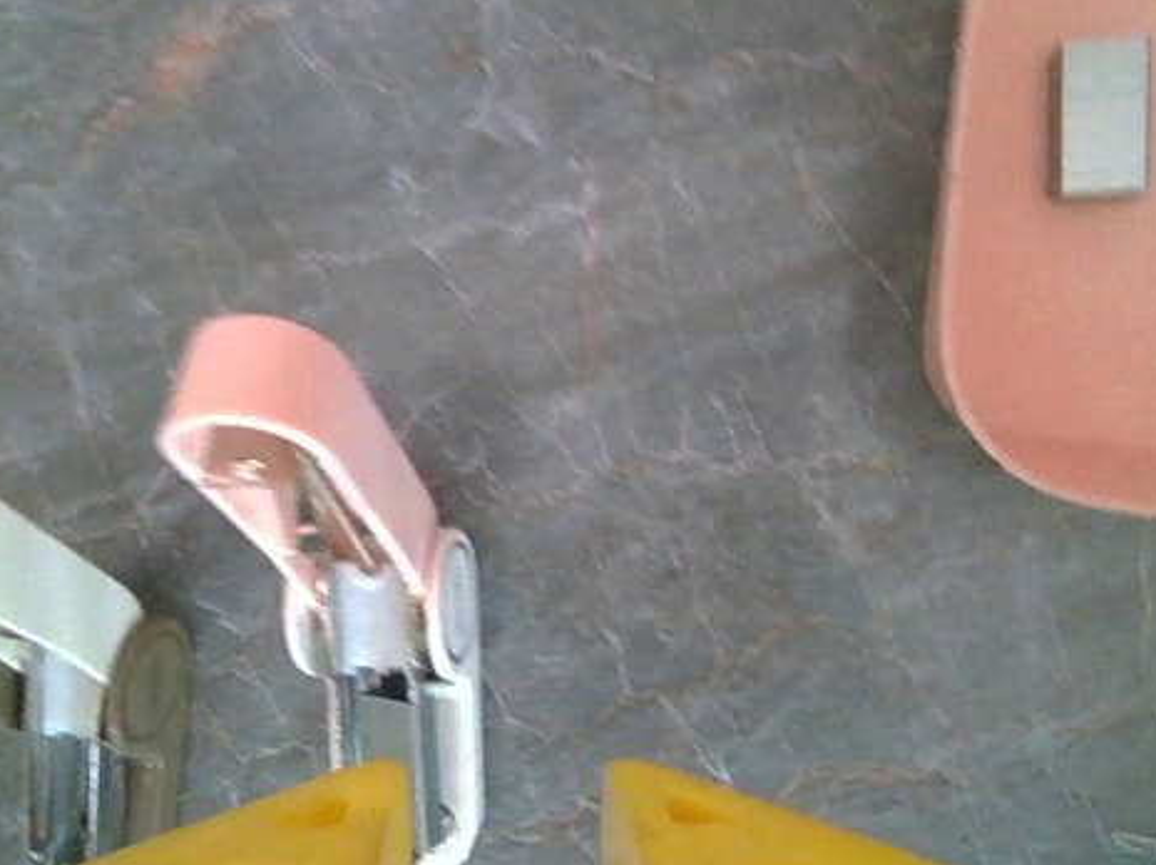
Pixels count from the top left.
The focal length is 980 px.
Prompt: Longest side of the staples — how long in inches? Reply in plain English.
Response: I'd put the staples at 1.0 inches.

Prompt: What's the depth to the salmon tray in inches? Reply in plain English.
Response: Approximately 6.1 inches.

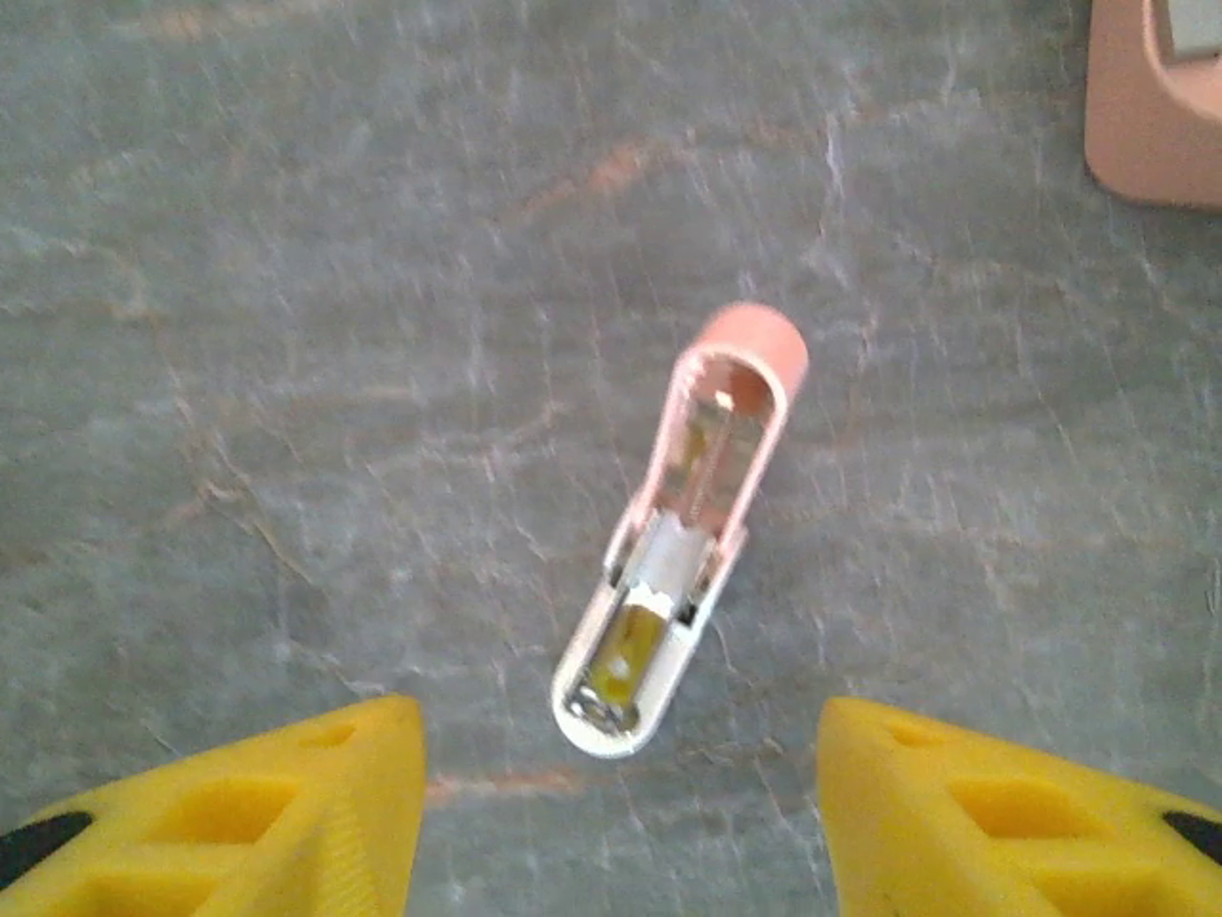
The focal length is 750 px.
Prompt: What's the depth to the stapler in inches? Reply in plain English.
Response: Approximately 6.8 inches.

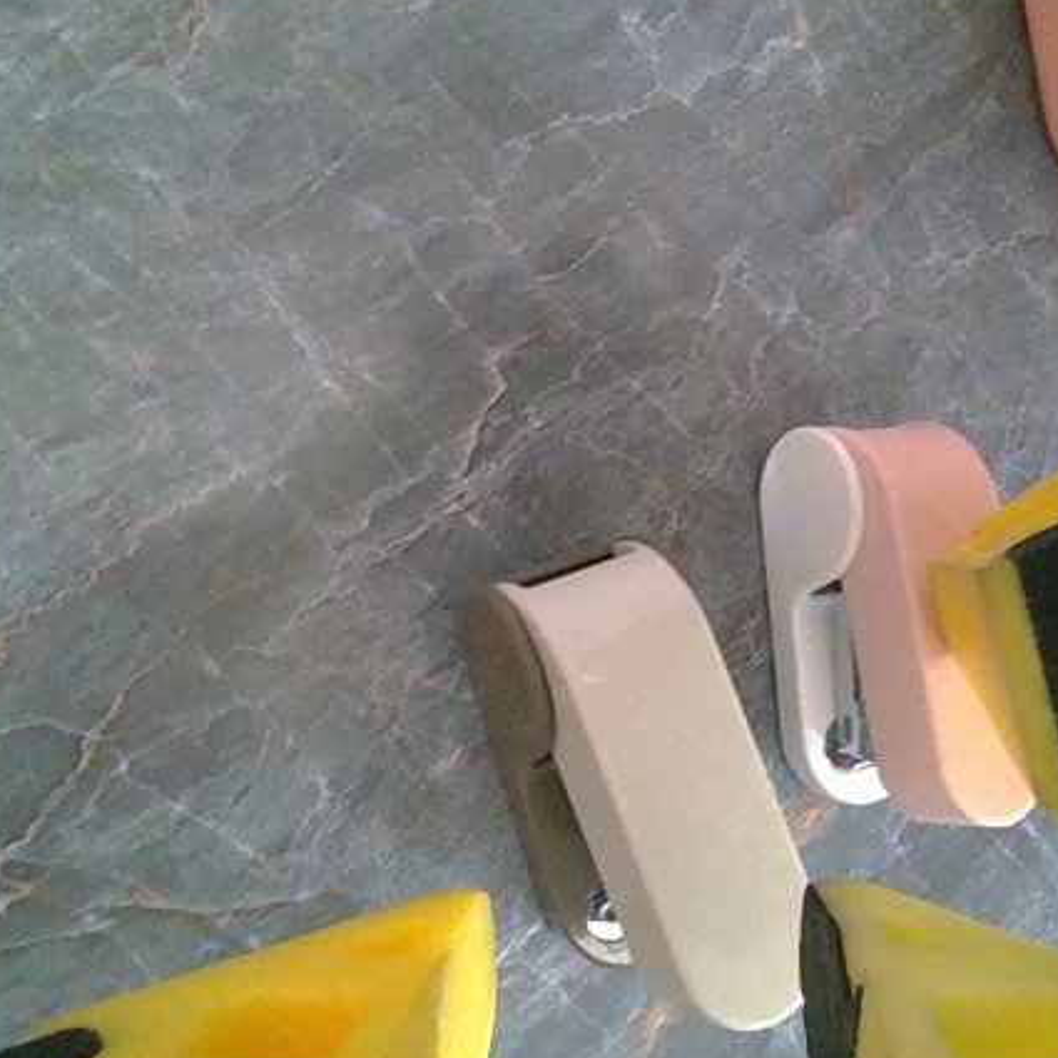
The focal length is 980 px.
Prompt: What's the depth to the pink stapler near (924,633) in inches? Reply in plain English.
Response: Approximately 5.6 inches.

